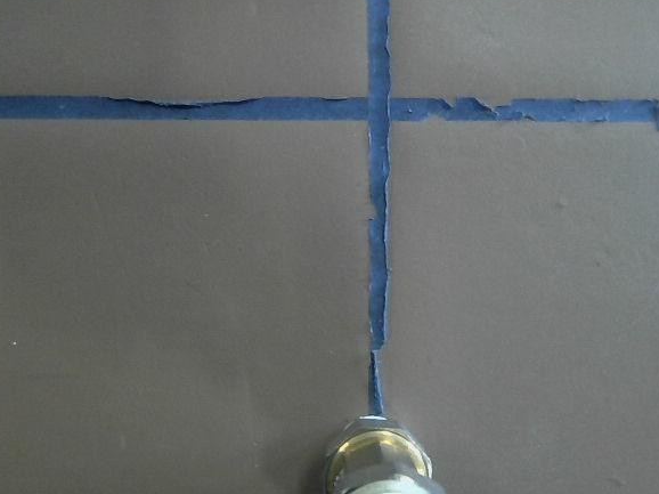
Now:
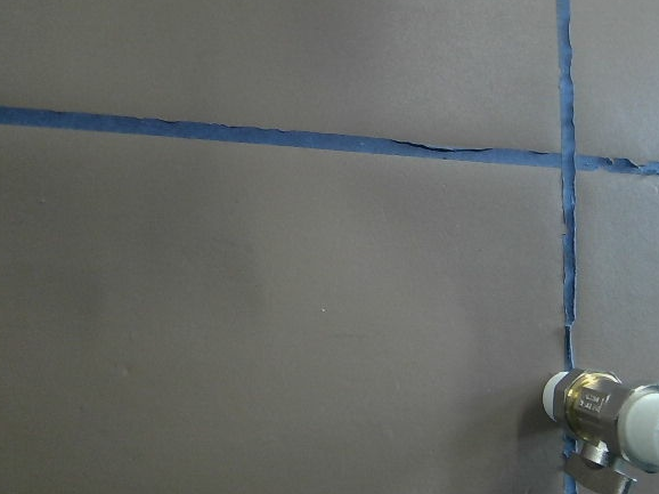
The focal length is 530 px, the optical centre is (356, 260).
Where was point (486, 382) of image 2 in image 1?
[251, 433]
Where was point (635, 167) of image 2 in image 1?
[488, 109]
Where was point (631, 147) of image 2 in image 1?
[483, 80]
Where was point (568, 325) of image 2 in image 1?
[374, 351]
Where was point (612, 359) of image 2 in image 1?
[442, 397]
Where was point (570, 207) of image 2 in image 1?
[381, 177]
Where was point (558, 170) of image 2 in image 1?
[362, 124]
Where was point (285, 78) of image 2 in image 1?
out of view
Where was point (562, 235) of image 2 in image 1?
[368, 221]
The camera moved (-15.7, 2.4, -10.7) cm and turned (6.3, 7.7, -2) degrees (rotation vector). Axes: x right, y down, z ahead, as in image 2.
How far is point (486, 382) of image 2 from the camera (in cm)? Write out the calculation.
Same point in image 1: (251, 433)
Lens distortion: small
With the camera's turn undone = (251, 433) rotated by (-6.3, -7.7, 2) degrees = (160, 503)
Shift in x = 160 - 486 = -326 px
Pixels from centre = 160 - 356 = -196 px
Depth = (focal length * move right - pixels from centre * move ahead) / shift = (530 * (-15.7) - (-196) * (-10.7)) / (-326) = (-8321 - 2097.2) / (-326) = -10418.2 / (-326) = 32.0 cm
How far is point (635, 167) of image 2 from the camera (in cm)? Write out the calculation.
Same point in image 1: (488, 109)
Lens distortion: small
With the camera's turn undone = (488, 109) rotated by (-6.3, -7.7, 2) degrees = (416, 176)
Shift in x = 416 - 635 = -219 px
Pixels from centre = 416 - 356 = 60 px
Depth = (focal length * move right - pixels from centre * move ahead) / shift = (530 * (-15.7) - 60 * (-10.7)) / (-219) = (-8321 - (-642)) / (-219) = -7679 / (-219) = 35.1 cm
